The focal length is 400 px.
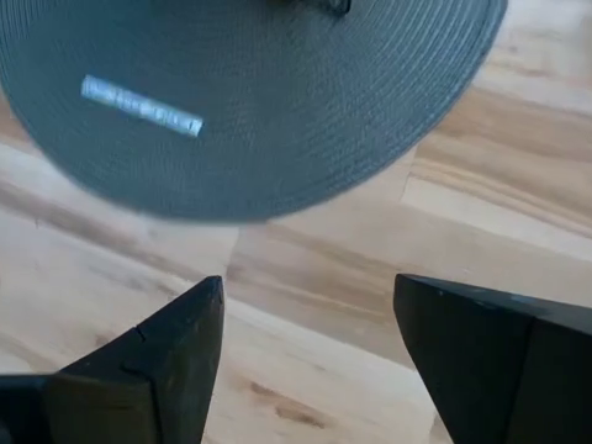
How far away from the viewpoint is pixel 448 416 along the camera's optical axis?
0.08m

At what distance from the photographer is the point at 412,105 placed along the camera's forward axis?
0.787ft

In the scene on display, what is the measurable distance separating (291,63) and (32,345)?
0.877 feet

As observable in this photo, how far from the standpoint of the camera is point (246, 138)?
0.26 m

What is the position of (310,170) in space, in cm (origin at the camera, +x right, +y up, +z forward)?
(0.8, 3.2, 24.8)

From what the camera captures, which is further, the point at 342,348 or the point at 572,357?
the point at 342,348

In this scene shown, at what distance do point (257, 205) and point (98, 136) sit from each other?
0.13 metres

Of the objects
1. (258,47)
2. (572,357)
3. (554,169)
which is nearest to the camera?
(572,357)

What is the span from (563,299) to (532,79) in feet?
0.40

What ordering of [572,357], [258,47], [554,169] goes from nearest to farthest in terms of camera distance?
1. [572,357]
2. [554,169]
3. [258,47]

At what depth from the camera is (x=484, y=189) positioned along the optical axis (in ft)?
0.76

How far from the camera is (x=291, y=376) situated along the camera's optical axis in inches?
9.57

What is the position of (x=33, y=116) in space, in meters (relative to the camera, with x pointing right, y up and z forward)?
(-0.196, 0.079, 0.287)

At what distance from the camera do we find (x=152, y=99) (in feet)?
0.89

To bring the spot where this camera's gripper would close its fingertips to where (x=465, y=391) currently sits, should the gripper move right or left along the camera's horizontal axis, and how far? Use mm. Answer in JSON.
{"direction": "right", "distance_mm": 27}

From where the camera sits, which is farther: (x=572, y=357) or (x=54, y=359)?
(x=54, y=359)

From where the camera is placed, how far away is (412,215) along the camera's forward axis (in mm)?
237

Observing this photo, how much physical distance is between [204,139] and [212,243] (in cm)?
6.9

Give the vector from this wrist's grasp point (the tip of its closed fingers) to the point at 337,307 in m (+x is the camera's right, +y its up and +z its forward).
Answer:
(0.020, -0.032, 0.131)

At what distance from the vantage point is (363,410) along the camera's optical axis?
23.5 cm

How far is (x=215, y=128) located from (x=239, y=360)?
0.15 meters

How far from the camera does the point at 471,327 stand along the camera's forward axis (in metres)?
0.08

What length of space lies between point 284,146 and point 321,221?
0.05 m

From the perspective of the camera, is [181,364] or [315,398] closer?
[181,364]

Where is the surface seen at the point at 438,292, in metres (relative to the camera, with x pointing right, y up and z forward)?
(0.031, -0.015, 0.089)

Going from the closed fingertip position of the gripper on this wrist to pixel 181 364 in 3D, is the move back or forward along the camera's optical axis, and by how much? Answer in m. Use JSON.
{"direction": "back", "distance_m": 0.041}

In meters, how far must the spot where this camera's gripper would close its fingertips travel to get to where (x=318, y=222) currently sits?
0.14
